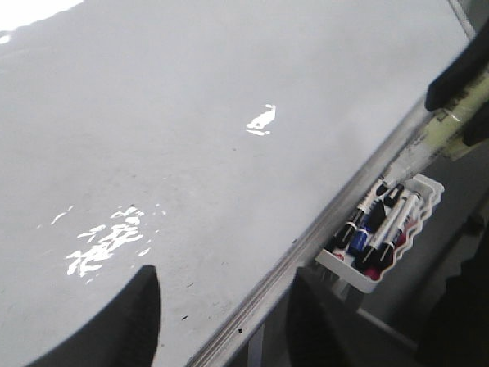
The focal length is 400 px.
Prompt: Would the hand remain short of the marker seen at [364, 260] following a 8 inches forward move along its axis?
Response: yep

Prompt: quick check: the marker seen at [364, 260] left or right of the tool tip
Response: right

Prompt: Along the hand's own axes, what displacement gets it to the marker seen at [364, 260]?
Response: right: 6.8 inches, down: 7.6 inches, forward: 13.1 inches

